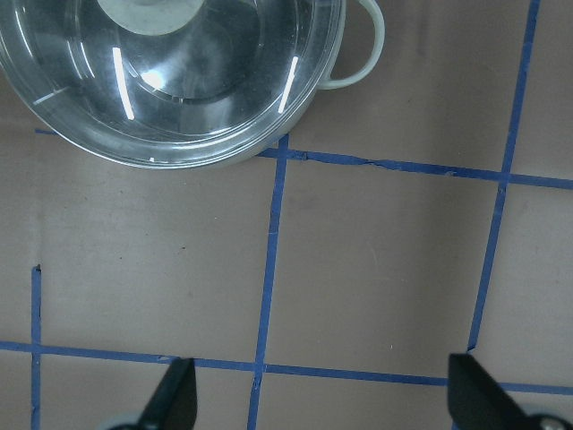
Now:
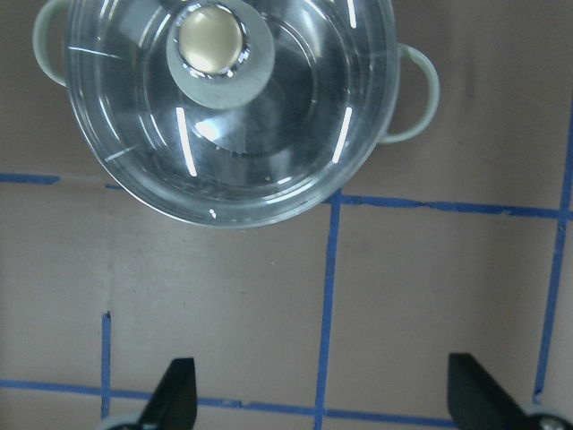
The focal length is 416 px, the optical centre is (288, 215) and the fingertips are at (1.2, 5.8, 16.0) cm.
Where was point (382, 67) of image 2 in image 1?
[327, 5]
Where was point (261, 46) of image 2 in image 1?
out of view
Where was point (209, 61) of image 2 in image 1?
out of view
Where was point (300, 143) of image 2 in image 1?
[245, 91]
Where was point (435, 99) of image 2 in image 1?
[380, 44]
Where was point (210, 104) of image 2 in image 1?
[137, 29]
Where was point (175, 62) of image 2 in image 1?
out of view
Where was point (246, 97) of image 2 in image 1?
[177, 24]
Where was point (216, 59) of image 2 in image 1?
out of view
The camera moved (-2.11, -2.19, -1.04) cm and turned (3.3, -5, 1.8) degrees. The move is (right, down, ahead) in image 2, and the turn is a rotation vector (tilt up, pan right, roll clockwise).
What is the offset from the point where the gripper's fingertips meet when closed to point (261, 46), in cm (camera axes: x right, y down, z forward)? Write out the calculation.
Match in image 1: out of view, so can't triangulate
Depth ≈ 26.4 cm
Right of the camera = (x - centre x) × depth / focal length = (261 - 288) × 26.4 / 416 = -1.7 cm
Down from the camera = (y - centre y) × depth / focal length = (46 - 215) × 26.4 / 416 = -10.7 cm
Offset = (right, down, depth) - fingertips = (-1.7, -10.7, 26.4) - (1.2, 5.8, 16.0) = (-2.9, -16.5, 10.4) cm
Between the fingers? no
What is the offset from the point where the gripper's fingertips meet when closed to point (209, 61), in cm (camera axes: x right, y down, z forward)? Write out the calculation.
Match in image 1: out of view, so can't triangulate
Depth ≈ 24.2 cm
Right of the camera = (x - centre x) × depth / focal length = (209 - 288) × 24.2 / 416 = -4.6 cm
Down from the camera = (y - centre y) × depth / focal length = (61 - 215) × 24.2 / 416 = -9.0 cm
Offset = (right, down, depth) - fingertips = (-4.6, -9.0, 24.2) - (1.2, 5.8, 16.0) = (-5.8, -14.8, 8.2) cm
Between the fingers? no
